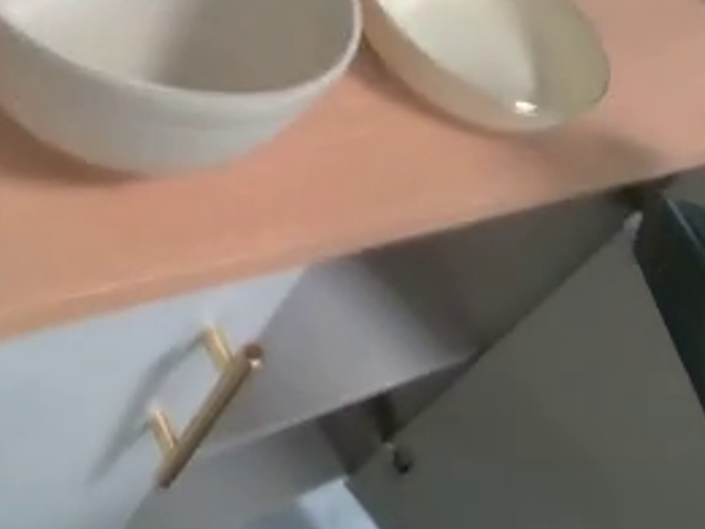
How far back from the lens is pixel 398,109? The distance between the lens and pixel 398,109 is 385 millimetres.
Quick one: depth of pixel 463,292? The distance between the lens and pixel 463,292 is 849 millimetres.
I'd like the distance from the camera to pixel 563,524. Pixel 563,524 appears at a camera distance of 830 millimetres.
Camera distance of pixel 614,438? The camera is separated from pixel 614,438 by 765 millimetres.
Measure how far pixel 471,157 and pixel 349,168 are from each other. Measured in 3D, the distance from pixel 471,157 to pixel 349,168 is 70 millimetres.
